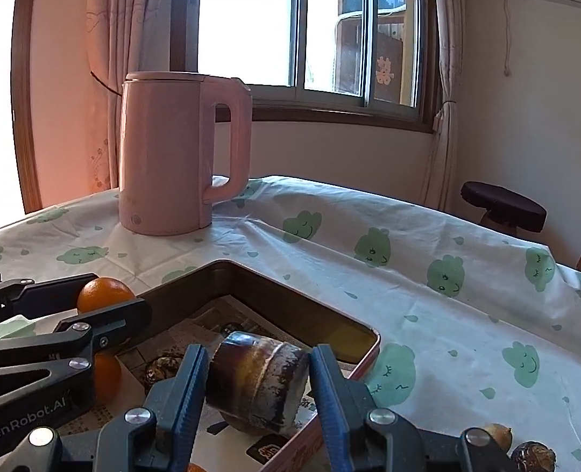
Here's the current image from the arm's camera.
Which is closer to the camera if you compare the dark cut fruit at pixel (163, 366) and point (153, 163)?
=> the dark cut fruit at pixel (163, 366)
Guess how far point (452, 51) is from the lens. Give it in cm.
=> 177.6 centimetres
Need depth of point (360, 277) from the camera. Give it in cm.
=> 34.4 centimetres
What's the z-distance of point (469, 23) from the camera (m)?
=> 1.841 metres
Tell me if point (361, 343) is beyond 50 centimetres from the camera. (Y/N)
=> N
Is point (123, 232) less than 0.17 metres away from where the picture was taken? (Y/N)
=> N
